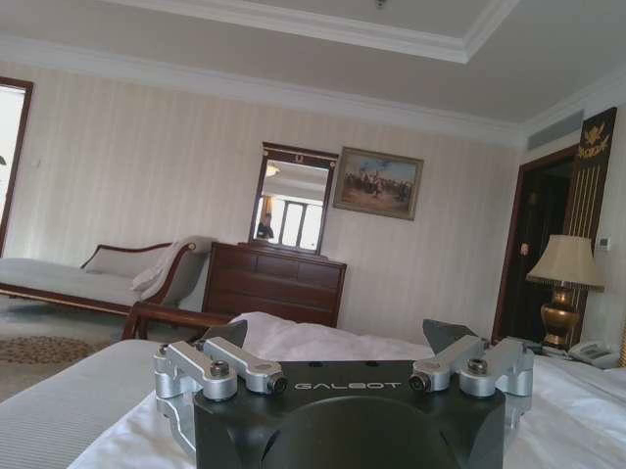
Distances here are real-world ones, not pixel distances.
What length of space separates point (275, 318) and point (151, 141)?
2.74 m

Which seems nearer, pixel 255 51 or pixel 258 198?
pixel 255 51

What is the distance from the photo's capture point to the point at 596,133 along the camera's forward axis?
268.8 cm

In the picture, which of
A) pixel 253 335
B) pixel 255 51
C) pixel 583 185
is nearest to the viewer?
pixel 253 335

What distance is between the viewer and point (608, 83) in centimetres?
266.5

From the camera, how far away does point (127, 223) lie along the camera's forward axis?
12.042ft

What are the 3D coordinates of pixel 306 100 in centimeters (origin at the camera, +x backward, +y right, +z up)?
(-373.8, -6.6, 129.3)

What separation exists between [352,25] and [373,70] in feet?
1.62

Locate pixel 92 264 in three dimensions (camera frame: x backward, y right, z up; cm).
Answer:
(-353.0, -201.9, -27.8)

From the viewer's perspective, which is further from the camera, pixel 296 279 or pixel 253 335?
pixel 296 279

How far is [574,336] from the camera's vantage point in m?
2.57

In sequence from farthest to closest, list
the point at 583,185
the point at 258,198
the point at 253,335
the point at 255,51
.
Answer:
1. the point at 258,198
2. the point at 255,51
3. the point at 583,185
4. the point at 253,335

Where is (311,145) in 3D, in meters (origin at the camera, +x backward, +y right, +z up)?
(-3.728, -0.019, 0.856)

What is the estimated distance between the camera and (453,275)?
3.70m

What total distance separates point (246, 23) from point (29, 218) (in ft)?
8.98

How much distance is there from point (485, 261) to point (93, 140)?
3.93 meters

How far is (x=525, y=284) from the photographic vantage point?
3.46 meters

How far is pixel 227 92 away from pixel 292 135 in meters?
0.75

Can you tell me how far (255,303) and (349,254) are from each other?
103.3cm

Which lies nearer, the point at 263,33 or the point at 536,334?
the point at 263,33

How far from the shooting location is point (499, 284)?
3691 millimetres

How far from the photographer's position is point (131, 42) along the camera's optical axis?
3.38m

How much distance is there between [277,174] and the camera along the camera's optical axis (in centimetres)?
367.1
